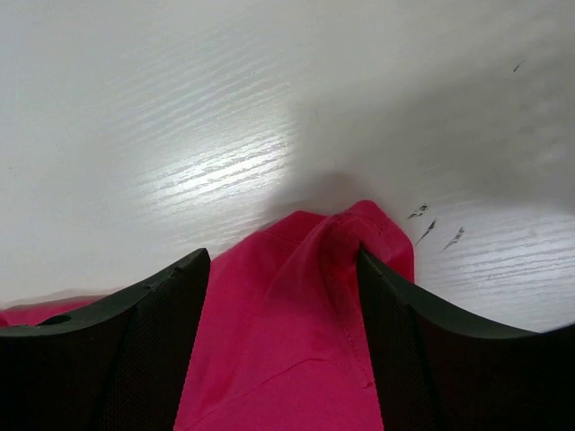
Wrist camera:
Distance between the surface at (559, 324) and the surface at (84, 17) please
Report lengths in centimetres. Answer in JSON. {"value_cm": 28.6}
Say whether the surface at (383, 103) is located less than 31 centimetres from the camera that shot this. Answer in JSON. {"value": true}
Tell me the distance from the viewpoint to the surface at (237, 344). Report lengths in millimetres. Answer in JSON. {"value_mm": 215}
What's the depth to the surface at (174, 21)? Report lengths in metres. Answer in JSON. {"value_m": 0.168}
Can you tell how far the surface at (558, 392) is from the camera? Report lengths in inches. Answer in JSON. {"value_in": 1.6}
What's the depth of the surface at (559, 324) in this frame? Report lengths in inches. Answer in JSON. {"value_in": 6.9}
